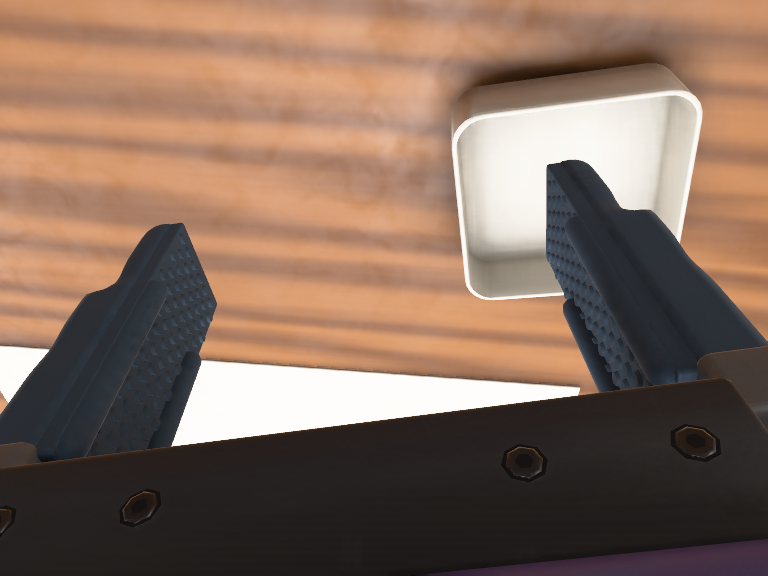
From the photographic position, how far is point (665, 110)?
0.333 metres

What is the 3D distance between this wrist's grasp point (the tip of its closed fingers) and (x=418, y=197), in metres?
0.245

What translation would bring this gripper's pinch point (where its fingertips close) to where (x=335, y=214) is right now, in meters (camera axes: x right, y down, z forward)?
(-0.031, -0.040, 0.253)

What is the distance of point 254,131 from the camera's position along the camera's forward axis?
0.371 m

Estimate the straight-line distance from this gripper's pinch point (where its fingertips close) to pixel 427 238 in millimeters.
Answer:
262

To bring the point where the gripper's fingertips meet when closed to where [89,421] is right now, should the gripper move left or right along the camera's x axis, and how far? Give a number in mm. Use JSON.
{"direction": "left", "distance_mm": 45}

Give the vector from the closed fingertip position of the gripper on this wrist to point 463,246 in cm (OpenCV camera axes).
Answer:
(5.4, -1.3, 20.0)

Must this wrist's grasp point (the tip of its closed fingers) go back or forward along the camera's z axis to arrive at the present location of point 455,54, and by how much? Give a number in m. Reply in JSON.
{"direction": "forward", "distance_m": 0.177}

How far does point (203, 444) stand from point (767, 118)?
1.269 feet

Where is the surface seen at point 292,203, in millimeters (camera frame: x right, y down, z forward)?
(-66, -61, 403)

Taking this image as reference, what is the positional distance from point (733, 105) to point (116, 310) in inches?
14.15

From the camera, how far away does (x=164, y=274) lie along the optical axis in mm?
132

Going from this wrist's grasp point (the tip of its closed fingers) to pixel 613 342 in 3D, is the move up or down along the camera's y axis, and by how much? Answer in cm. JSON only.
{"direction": "down", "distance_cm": 2.4}

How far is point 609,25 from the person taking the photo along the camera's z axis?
313 millimetres

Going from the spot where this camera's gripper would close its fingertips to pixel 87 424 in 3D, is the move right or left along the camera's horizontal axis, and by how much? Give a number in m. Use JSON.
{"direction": "left", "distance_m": 0.045}

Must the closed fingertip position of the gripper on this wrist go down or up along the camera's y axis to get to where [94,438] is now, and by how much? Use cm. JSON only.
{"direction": "down", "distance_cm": 3.9}

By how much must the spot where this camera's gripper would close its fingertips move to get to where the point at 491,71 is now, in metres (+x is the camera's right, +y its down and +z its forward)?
(0.068, -0.115, 0.181)

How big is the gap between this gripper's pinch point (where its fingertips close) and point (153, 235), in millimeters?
56

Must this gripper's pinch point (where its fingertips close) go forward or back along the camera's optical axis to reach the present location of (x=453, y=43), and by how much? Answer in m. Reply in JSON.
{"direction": "forward", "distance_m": 0.173}

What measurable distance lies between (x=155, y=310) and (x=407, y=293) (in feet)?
1.088
